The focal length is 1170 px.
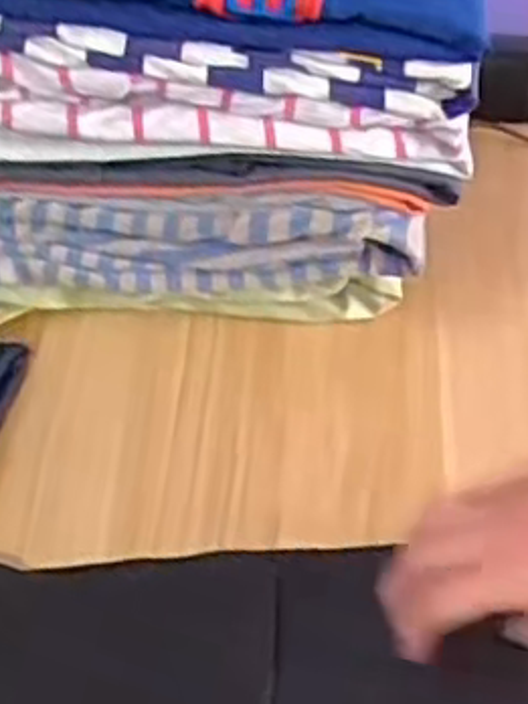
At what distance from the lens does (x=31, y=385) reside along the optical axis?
619 millimetres

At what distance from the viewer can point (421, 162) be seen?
59.4 cm

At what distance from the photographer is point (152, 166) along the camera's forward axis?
0.60 metres

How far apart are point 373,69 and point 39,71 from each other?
162mm

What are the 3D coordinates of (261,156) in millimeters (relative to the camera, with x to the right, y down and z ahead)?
(-1, -99, 594)

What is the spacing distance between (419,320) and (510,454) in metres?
0.09

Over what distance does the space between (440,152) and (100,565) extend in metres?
0.26

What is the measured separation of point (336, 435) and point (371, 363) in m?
0.05

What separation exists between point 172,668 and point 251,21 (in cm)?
29.6

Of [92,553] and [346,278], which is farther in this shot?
[346,278]

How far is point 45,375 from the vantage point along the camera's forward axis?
2.047ft

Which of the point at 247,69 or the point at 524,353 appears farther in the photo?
the point at 524,353

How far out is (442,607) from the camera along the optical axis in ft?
1.53

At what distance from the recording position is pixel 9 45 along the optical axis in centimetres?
56.5

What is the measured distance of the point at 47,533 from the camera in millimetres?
560

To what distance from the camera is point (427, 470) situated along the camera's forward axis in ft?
1.94

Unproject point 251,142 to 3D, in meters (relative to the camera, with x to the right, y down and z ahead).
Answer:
(-0.006, -0.105, 0.587)

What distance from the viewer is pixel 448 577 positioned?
0.47 m

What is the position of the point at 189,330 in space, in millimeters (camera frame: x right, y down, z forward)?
(-41, -12, 647)

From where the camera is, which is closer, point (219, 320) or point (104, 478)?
point (104, 478)

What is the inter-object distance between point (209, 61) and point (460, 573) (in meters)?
0.27
